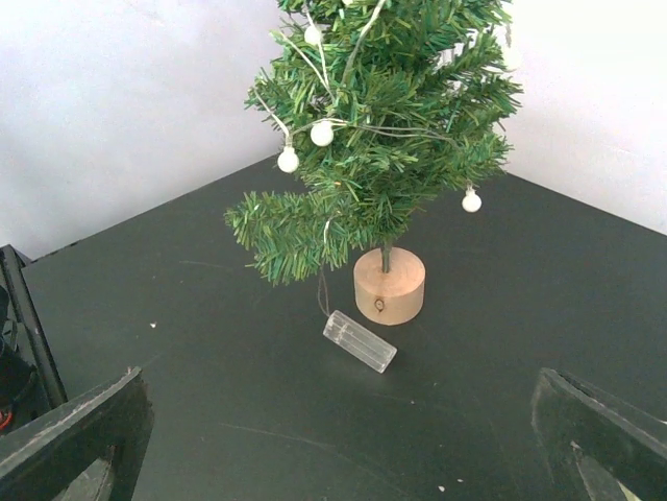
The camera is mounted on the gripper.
Do you have the tabletop in sight? True or false?
True.
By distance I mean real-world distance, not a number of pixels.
Distance of the point at (35, 29) relative to the point at (332, 446)? No need to be exact.
About 643 mm.
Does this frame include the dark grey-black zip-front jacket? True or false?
False.
Measure the straight-line distance from the point at (478, 321) to the point at (611, 225). No need to be exact.
About 285 mm.
